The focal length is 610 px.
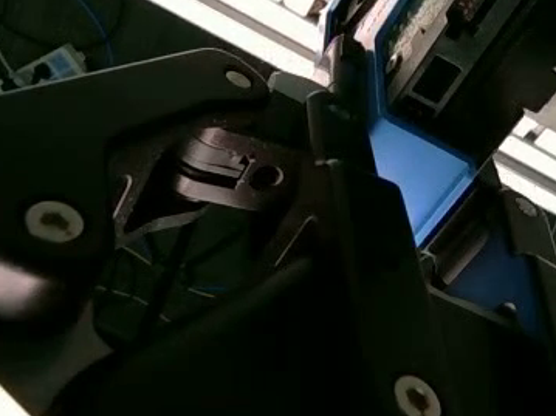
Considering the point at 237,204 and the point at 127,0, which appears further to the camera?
the point at 127,0

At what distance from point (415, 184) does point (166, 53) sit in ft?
4.042

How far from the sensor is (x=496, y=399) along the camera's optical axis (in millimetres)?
80

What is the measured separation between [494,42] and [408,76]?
1.9cm

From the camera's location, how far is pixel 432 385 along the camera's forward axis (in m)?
0.069

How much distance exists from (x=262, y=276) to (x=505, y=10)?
0.073 meters

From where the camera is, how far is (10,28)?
1301 millimetres

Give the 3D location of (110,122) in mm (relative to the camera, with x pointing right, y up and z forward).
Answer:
(-23, 12, 88)

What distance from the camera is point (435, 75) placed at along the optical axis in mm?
124

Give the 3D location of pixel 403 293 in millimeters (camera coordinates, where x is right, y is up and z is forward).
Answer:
(16, -11, 79)

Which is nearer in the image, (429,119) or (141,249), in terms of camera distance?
(429,119)

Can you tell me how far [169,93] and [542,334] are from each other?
67mm

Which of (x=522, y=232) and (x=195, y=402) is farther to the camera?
(x=522, y=232)

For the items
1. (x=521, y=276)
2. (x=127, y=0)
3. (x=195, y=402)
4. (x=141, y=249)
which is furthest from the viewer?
(x=141, y=249)

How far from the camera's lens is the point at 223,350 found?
0.072m

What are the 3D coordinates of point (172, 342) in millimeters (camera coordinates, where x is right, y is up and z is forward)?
(-11, -15, 71)

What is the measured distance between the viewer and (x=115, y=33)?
128.1 centimetres

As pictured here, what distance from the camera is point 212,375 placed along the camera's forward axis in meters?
0.069

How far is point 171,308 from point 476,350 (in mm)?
1648

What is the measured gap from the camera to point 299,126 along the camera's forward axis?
0.386 ft

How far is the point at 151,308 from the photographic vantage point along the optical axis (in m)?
1.689

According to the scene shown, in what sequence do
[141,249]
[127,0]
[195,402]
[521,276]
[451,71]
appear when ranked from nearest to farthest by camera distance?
1. [195,402]
2. [521,276]
3. [451,71]
4. [127,0]
5. [141,249]

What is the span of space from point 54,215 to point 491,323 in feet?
0.204
